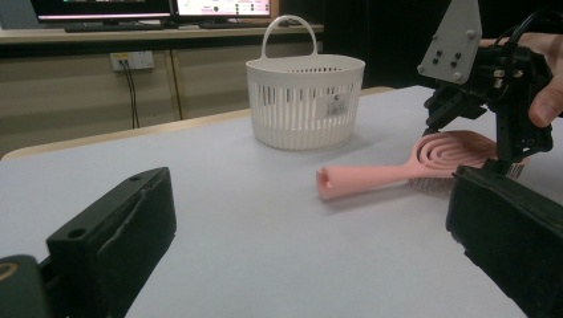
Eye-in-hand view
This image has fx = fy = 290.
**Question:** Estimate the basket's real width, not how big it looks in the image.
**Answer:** 14.3 cm

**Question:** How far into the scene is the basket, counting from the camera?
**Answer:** 32.4 cm

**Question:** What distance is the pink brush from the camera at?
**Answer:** 29.9 cm

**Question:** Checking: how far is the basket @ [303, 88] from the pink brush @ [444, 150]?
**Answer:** 16.3 cm

